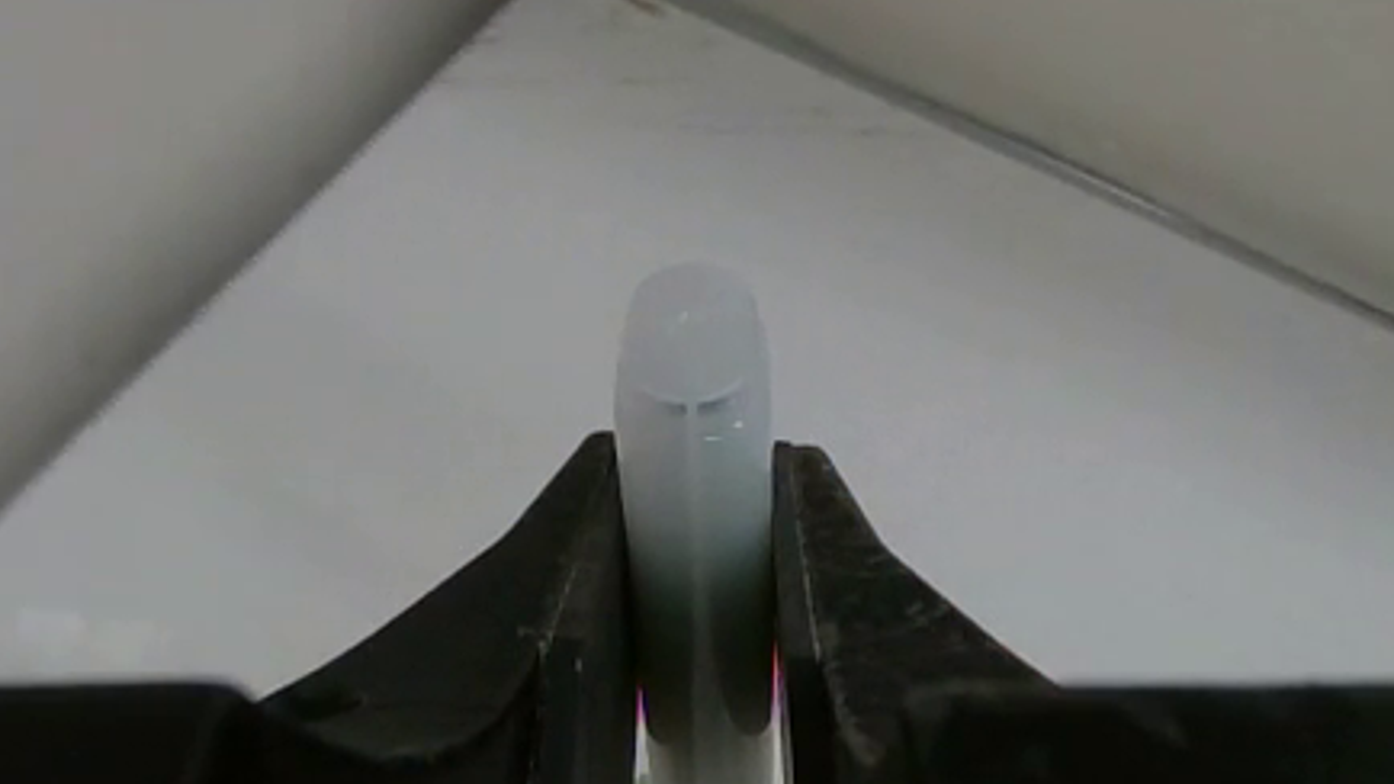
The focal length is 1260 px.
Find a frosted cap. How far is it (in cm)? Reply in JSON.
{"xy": [688, 329], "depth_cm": 11.3}
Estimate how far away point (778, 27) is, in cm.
69.9
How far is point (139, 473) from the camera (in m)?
0.464
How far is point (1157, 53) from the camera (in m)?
0.622
